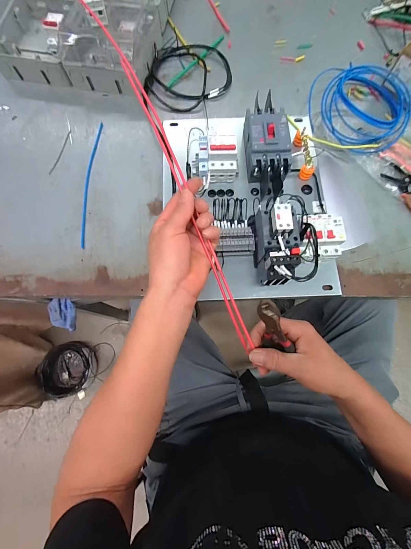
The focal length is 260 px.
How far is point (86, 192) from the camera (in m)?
0.549
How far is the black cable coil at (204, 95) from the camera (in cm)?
61.5
